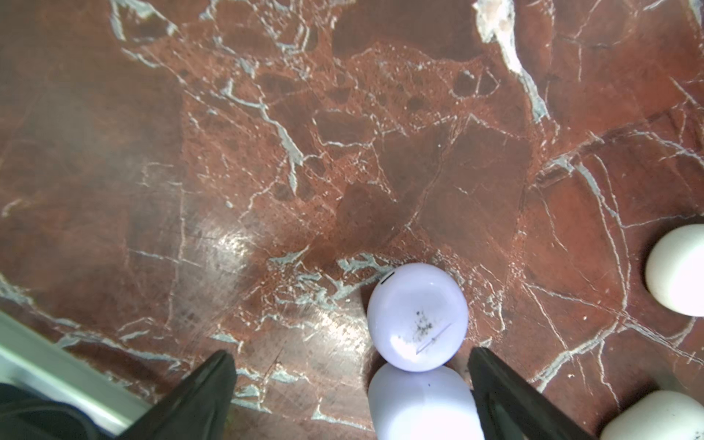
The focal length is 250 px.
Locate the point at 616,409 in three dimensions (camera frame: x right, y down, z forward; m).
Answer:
(0.175, 0.118, 0.162)

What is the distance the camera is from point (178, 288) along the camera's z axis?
118mm

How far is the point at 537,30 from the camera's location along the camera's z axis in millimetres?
124

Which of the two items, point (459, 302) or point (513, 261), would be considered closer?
point (459, 302)

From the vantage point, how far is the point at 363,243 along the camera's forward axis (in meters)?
0.13

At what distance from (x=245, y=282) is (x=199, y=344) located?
3.8cm

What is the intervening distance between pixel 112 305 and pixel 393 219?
0.14m

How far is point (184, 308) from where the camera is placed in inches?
4.69

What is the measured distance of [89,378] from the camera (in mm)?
115

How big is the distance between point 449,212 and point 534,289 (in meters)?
0.07

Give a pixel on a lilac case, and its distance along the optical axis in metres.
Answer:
(422, 404), 0.114 metres

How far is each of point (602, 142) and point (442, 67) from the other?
0.328 feet

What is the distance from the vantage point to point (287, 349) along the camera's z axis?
129 mm

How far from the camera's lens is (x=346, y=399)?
13.7 cm

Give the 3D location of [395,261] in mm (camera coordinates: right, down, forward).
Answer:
(23, 21, 130)

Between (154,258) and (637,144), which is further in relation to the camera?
(637,144)

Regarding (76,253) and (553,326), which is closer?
(76,253)

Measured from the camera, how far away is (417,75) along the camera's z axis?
119 millimetres
